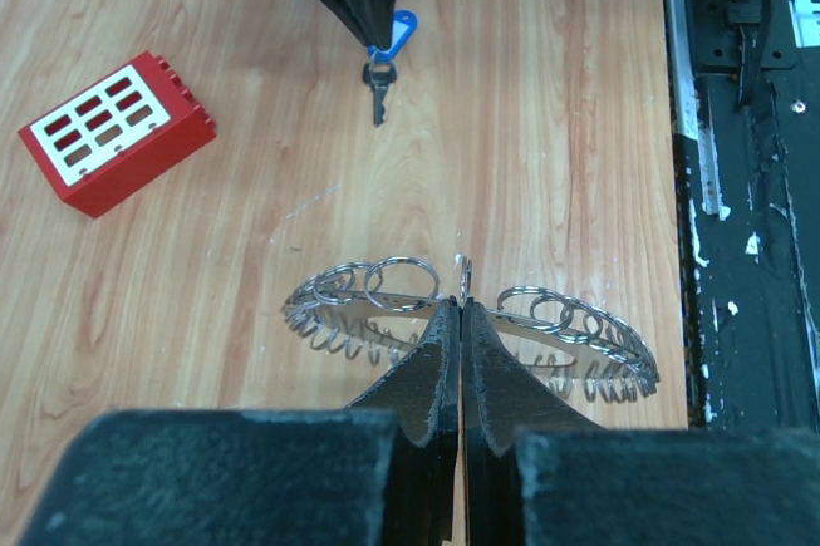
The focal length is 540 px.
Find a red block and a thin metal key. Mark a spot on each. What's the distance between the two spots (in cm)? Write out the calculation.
Red block: pixel (133, 124), depth ≈ 34.0 cm
Thin metal key: pixel (381, 74), depth ≈ 38.3 cm
Gap in the image plane ≈ 15.6 cm
Depth gap = 38.3 - 34.0 = 4.3 cm
Straight-line distance = sqrt(gap in the image plane^2 + depth gap^2) = sqrt(15.6^2 + 4.3^2) = 16.2 cm
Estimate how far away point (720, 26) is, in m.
0.382
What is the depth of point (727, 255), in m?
0.336
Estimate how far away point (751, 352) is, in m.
0.316
